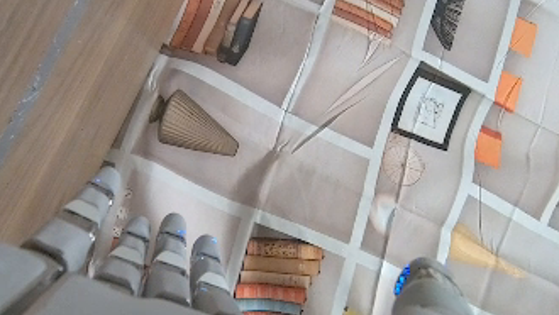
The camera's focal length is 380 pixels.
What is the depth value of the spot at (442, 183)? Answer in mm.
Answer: Estimated at 632 mm.
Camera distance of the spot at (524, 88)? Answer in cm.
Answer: Depth: 72 cm.
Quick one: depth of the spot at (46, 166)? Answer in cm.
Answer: 31 cm, roughly.
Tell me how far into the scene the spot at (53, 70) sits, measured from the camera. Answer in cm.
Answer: 26 cm, roughly.
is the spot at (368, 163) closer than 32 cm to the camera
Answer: no
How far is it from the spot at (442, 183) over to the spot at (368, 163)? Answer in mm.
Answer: Straight line: 119 mm.
